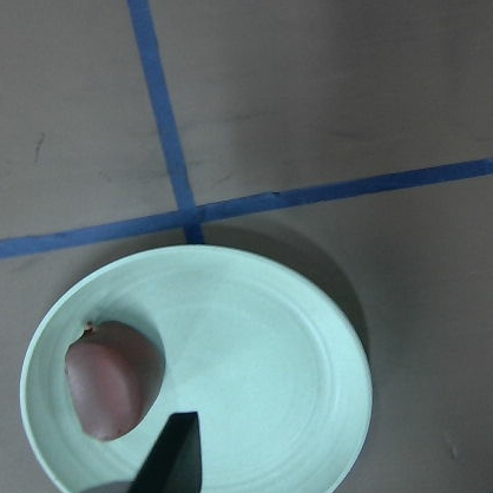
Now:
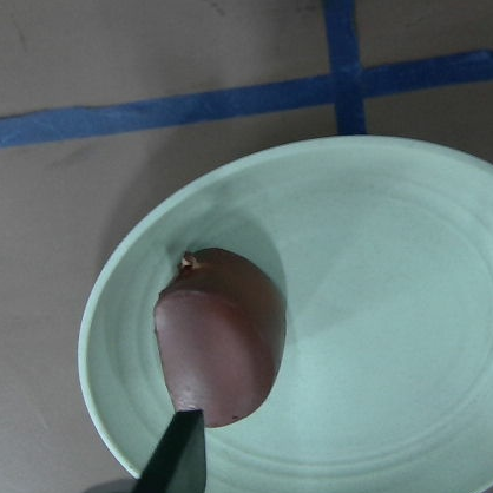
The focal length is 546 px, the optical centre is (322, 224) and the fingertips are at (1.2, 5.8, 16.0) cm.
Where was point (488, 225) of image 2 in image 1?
[292, 300]
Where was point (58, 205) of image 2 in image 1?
[14, 296]
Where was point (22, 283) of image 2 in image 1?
out of view
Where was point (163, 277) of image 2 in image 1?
[76, 339]
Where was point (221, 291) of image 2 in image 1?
[109, 344]
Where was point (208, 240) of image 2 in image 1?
[109, 315]
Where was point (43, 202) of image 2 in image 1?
[5, 294]
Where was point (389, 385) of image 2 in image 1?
[247, 420]
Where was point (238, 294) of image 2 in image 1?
[122, 346]
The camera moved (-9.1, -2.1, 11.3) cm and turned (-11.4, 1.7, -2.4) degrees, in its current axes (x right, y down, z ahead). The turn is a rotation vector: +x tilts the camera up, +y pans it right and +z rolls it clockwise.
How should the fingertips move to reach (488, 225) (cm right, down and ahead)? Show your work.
In image 1: (292, 300)
Lens distortion: small
Corrected for the turn = (292, 300) rotated by (11.4, -1.7, 2.4) degrees = (275, 189)
Parallax in x = 275 - 488 = -213 px
Pixels from centre = 275 - 322 = -47 px
Depth = (focal length * move right - pixels from centre * move ahead) / parallax = (546 * (-9.1) - (-47) * 11.3) / (-213) = (-4968.6 - (-531.1)) / (-213) = -4437.5 / (-213) = 20.8 cm
Right of the camera = (x - centre x) * depth / focal length = (488 - 322) * 20.8 / 546 = 6.3 cm
Down from the camera = (y - centre y) * depth / focal length = (225 - 224) * 20.8 / 546 = 0.0 cm
From the fingertips = (right, down, depth) - fingertips = (6.3, 0.0, 20.8) - (1.2, 5.8, 16.0) = (5.1, -5.8, 4.8) cm
Is that point where the fingertips would close? no
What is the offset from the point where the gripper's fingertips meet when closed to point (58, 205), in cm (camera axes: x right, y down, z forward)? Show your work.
In image 1: (14, 296)
Lens distortion: small
Corrected for the turn = (14, 296) rotated by (11.4, -1.7, 2.4) degrees = (-7, 174)
Parallax in x = -7 - 58 = -65 px
Pixels from centre = -7 - 322 = -329 px
Depth = (focal length * move right - pixels from centre * move ahead) / parallax = (546 * (-9.1) - (-329) * 11.3) / (-65) = (-4968.6 - (-3717.7)) / (-65) = -1250.9 / (-65) = 19.2 cm
Right of the camera = (x - centre x) * depth / focal length = (58 - 322) * 19.2 / 546 = -9.3 cm
Down from the camera = (y - centre y) * depth / focal length = (205 - 224) * 19.2 / 546 = -0.7 cm
From the fingertips = (right, down, depth) - fingertips = (-9.3, -0.7, 19.2) - (1.2, 5.8, 16.0) = (-10.5, -6.5, 3.2) cm
Is that point where the fingertips would close? no
